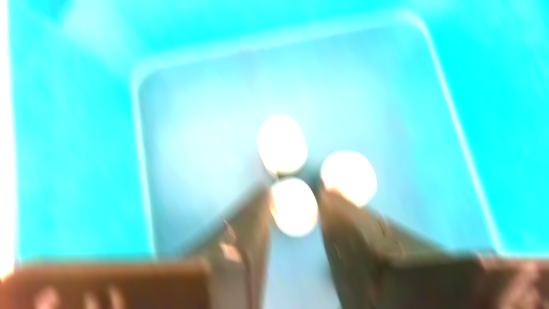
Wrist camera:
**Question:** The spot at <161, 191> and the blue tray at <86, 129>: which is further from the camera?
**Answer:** The farther one is the spot at <161, 191>.

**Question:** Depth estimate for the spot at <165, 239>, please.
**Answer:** I'd estimate 13.8 cm.

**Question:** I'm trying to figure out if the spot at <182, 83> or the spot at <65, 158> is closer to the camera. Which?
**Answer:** The spot at <65, 158> sits closer.

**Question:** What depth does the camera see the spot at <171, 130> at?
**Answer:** It's 14.7 cm away.

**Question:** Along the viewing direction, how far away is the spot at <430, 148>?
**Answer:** Close to 14.4 cm.

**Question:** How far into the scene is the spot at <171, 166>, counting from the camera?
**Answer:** The camera is 14.4 cm from the spot at <171, 166>.

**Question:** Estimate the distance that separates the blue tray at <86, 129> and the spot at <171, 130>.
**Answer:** Close to 4.2 cm.

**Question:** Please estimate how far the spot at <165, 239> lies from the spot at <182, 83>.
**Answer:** My estimate is 8.2 cm.

